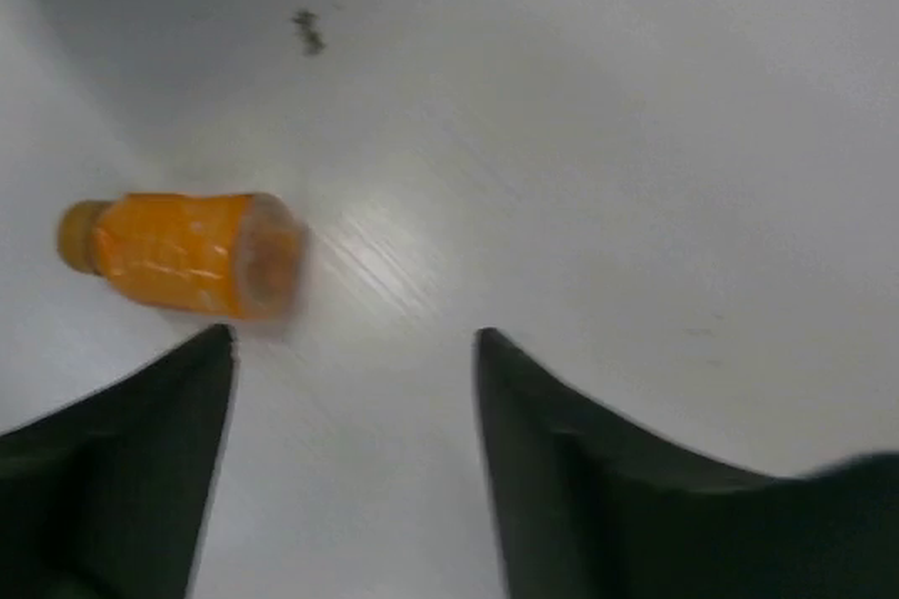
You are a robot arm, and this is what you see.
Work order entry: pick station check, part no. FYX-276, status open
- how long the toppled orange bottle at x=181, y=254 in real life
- 0.126 m
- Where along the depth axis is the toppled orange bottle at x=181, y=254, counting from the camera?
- 0.297 m
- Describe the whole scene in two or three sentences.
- A small bottle with an orange wrapper lies on its side on a pale grey surface, with its cap pointing left. Two dark gripper fingers reach in from the bottom of the frame, and there's a small dark mark near the top. The rest of the surface is mostly empty.
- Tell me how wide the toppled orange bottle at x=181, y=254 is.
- 0.054 m
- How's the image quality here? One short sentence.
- The image is soft and blurry, with a glare spot on the surface.
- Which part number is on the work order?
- Part no. FYX-276
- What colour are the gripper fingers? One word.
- Black
